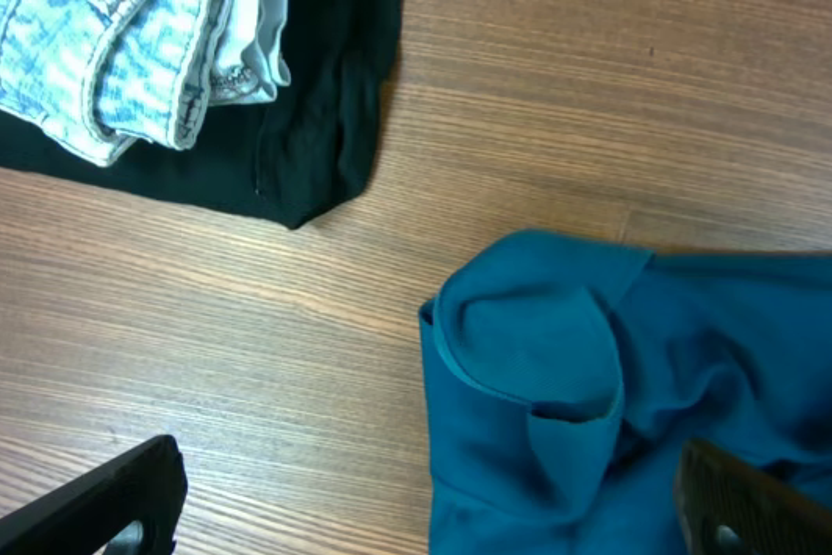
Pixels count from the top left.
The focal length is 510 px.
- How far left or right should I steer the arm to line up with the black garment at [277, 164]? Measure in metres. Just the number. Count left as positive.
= 0.074
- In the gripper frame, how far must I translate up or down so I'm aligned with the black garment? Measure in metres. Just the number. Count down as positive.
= -0.016
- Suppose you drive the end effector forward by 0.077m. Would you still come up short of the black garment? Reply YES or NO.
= YES.
